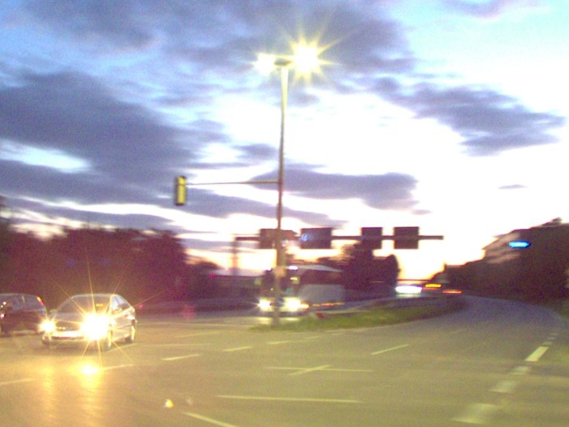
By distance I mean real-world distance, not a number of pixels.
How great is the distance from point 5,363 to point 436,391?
28.9 feet

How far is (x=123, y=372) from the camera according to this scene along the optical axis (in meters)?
12.5

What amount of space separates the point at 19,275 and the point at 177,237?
18690mm

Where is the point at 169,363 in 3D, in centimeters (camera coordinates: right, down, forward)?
(-252, 322, 1432)

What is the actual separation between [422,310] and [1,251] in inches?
1164

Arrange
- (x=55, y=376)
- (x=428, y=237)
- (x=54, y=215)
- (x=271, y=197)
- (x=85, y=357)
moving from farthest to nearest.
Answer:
1. (x=428, y=237)
2. (x=54, y=215)
3. (x=271, y=197)
4. (x=85, y=357)
5. (x=55, y=376)

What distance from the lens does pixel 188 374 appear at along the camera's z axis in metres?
12.5

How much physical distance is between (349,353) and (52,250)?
3881 cm

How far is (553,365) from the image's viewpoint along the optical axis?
15.1m

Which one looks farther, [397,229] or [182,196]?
[397,229]

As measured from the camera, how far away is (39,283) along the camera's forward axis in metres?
49.0

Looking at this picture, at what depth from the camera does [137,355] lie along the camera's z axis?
15.9m

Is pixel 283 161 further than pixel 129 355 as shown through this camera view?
Yes

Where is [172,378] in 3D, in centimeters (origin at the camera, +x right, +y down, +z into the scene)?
(-202, 289, 1168)

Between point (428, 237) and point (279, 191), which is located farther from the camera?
point (428, 237)

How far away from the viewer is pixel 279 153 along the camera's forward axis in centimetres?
2892

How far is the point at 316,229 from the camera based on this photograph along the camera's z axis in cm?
6976

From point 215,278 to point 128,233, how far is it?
478 inches

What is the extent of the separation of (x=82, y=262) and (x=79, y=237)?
22.2 ft

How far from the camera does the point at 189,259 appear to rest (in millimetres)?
64269

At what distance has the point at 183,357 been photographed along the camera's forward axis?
15804mm

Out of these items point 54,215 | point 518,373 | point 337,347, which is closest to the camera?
point 518,373

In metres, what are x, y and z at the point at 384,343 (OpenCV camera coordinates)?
(3.14, 4.04, 21.56)
